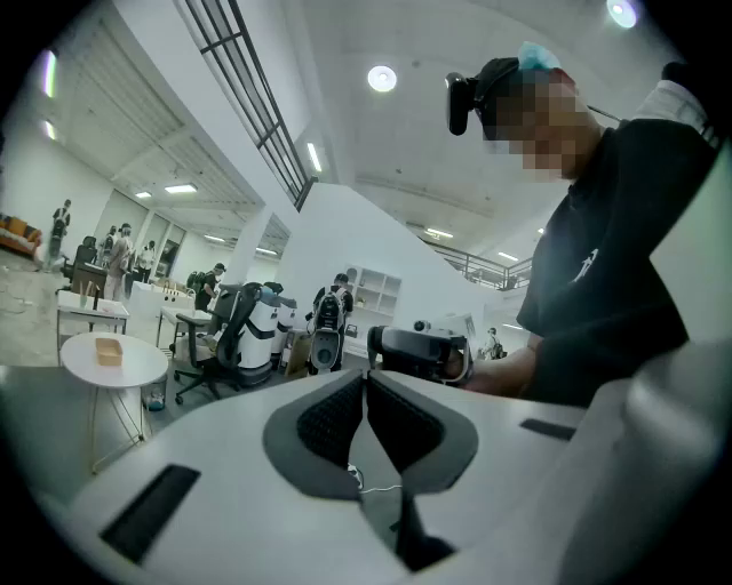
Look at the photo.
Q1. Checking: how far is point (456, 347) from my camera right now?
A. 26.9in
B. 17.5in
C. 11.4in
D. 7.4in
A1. D.

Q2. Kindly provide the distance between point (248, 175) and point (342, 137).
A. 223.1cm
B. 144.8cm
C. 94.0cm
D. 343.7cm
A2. D.

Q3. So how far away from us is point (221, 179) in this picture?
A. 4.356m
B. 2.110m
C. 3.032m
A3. B.

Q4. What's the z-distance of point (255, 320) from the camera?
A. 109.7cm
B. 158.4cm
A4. B.

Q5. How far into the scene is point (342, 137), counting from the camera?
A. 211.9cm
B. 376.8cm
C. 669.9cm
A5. B.

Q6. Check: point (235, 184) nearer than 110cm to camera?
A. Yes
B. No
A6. B.

